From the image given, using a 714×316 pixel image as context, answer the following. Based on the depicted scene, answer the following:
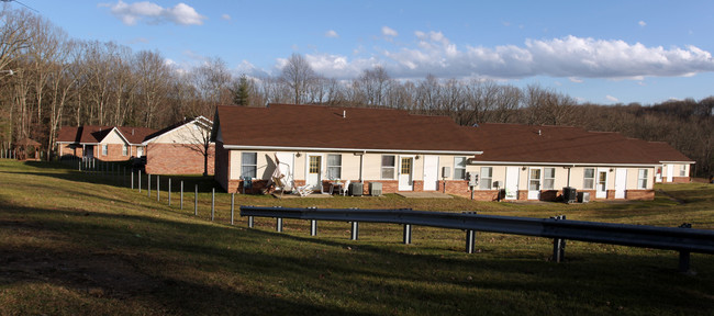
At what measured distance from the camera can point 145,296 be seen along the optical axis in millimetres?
5398

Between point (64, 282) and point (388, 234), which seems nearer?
point (64, 282)

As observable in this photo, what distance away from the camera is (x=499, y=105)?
7738cm

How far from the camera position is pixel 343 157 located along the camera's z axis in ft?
90.1

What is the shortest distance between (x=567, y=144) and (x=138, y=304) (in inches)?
1316

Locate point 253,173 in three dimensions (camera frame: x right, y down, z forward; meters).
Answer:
(-5.43, 0.83, 26.03)

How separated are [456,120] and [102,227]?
71.1 m

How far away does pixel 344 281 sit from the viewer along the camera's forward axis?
662 centimetres

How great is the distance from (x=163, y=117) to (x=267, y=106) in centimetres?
5516

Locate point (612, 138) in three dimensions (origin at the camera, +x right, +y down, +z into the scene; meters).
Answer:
(18.66, -1.40, 36.34)

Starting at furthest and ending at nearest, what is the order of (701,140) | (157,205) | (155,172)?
1. (701,140)
2. (155,172)
3. (157,205)

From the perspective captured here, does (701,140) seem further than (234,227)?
Yes

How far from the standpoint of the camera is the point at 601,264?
24.7 ft

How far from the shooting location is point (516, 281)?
22.0ft

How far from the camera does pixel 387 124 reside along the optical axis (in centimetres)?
3127

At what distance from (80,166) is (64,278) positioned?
45720 mm

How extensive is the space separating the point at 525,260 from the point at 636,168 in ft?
101

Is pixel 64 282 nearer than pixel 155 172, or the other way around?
pixel 64 282

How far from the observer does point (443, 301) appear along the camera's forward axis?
586 centimetres

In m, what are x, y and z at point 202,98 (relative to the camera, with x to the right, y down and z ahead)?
(-21.99, -8.53, 70.88)

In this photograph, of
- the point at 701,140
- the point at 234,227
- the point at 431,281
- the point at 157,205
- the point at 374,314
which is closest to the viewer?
the point at 374,314

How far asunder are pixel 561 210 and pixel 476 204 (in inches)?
174

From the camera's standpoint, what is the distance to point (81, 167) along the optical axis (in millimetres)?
45719
